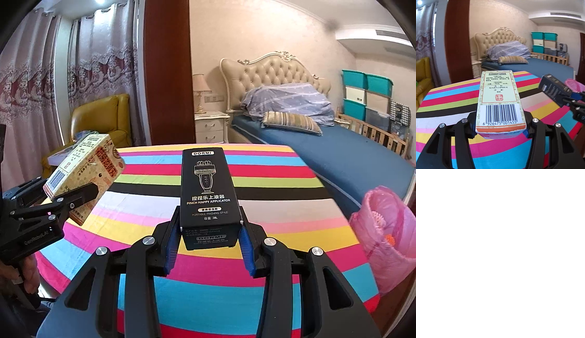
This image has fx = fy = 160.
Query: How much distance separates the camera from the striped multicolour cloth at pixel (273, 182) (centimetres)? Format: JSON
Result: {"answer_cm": 35.0}
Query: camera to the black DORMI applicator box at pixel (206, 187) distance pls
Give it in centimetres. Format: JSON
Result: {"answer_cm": 10.5}
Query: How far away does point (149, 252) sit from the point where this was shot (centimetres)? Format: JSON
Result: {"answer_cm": 6.7}
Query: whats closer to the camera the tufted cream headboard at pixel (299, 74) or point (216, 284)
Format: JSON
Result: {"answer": "point (216, 284)"}
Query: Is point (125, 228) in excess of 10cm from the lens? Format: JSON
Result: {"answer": true}
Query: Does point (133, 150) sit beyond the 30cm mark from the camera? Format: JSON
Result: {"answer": true}
